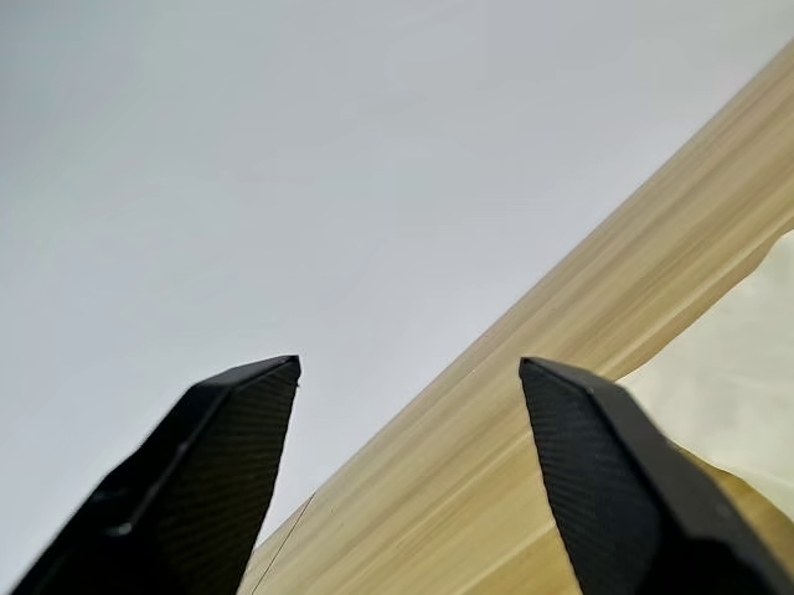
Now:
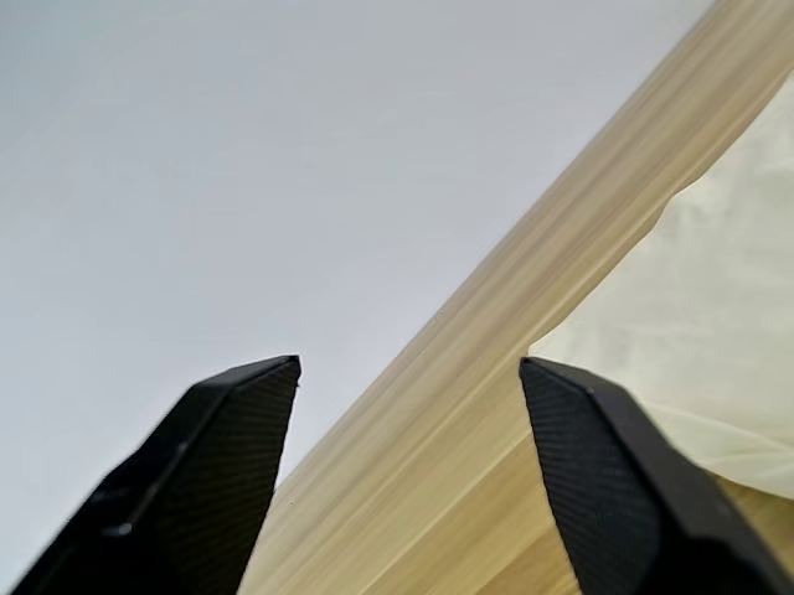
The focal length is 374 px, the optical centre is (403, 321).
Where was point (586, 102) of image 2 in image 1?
[668, 121]
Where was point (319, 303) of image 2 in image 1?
[372, 313]
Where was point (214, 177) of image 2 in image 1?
[282, 187]
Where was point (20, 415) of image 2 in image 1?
[86, 400]
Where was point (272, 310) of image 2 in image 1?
[326, 318]
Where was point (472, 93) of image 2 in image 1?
[545, 110]
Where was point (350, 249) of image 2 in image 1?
[407, 262]
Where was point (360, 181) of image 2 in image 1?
[423, 195]
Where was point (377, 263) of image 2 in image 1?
[433, 278]
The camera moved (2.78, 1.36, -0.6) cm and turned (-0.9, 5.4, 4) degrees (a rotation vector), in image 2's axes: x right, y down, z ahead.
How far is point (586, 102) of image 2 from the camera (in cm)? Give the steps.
Match in image 1: (668, 121)
Lens distortion: small
Without the rotation = (668, 121) rotated by (0.9, -5.4, -4) degrees = (607, 109)
Parallax in x = 607 − 586 = 21 px
Pixels from centre = 607 − 403 = 204 px
Depth = (focal length × move right − pixels from centre × move ahead) / parallax = (374 × 2.78 − 204 × (-0.6)) / 21 = (1039.72 − (-122.4)) / 21 = 1162.12 / 21 = 55.3 cm
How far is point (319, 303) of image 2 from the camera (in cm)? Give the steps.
Match in image 1: (372, 313)
Lens distortion: small
Without the rotation = (372, 313) rotated by (0.9, -5.4, -4) degrees = (335, 310)
Parallax in x = 335 − 319 = 16 px
Pixels from centre = 335 − 403 = -68 px
Depth = (focal length × move right − pixels from centre × move ahead) / parallax = (374 × 2.78 − (-68) × (-0.6)) / 16 = (1039.72 − 40.8) / 16 = 998.92 / 16 = 62.4 cm
